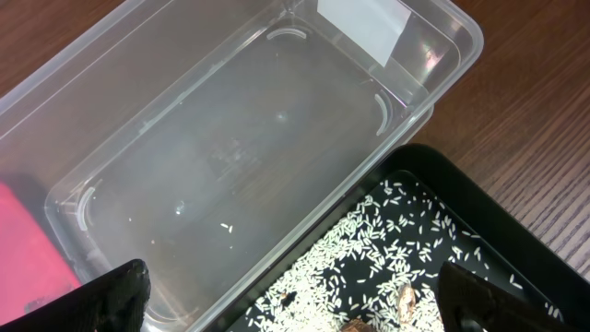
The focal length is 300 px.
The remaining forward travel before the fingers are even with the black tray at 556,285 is 8.1 cm.
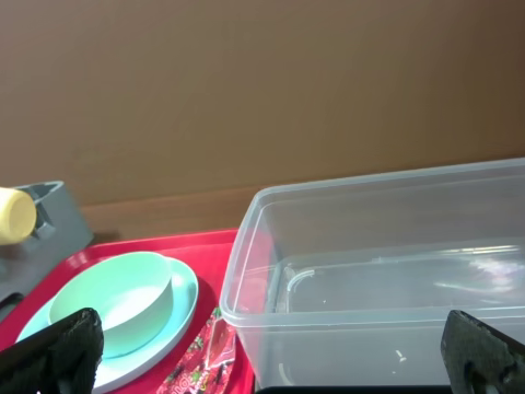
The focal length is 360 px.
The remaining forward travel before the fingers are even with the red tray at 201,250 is 32.4 cm.
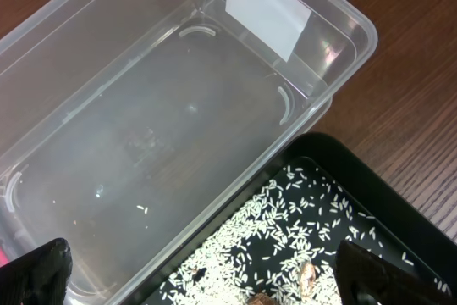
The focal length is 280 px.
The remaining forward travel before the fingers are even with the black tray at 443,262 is 8.2 cm.
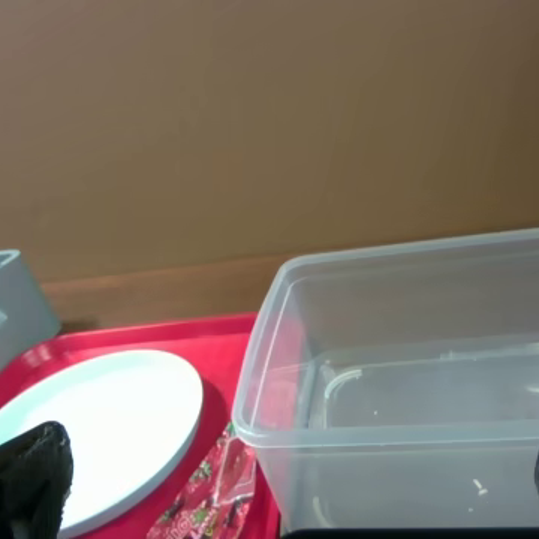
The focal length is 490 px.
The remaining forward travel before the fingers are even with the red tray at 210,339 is 33.1 cm.
